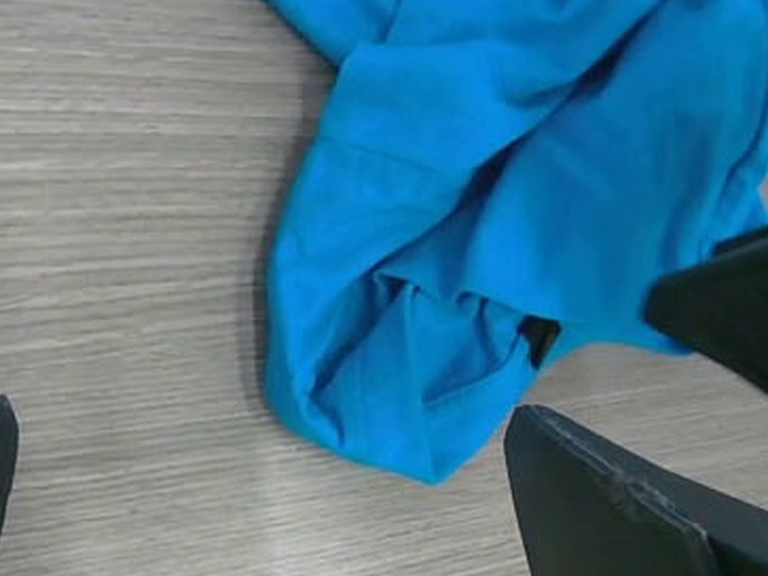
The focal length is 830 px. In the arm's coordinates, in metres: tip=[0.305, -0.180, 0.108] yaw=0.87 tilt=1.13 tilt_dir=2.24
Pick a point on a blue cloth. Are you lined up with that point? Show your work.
Blue cloth: at (574, 28)
Where the gripper would land if lowered straight down: (142, 453)
Error right in the picture ≈ 0.121 m
Error up in the picture ≈ 0.133 m
Picture right, in the arm's axes = (cos(yaw), sin(yaw)) = (cos(0.87), sin(0.87)) = (0.645, 0.764)
Picture up, in the arm's axes = (-sin(yaw), cos(yaw)) = (-0.764, 0.645)
Move = error right * picture right + error up * picture up = 0.121 * (0.645, 0.764) + 0.133 * (-0.764, 0.645) = (-0.024, 0.178) m
Target = tip + move = (0.305, -0.180) + (-0.024, 0.178) = (0.281, -0.002) m
Length of the move = sqrt((-0.024)^2 + 0.178^2) = 0.180 m
Lined up (within 0.02 m)? 0.180 >= 0.02, so no
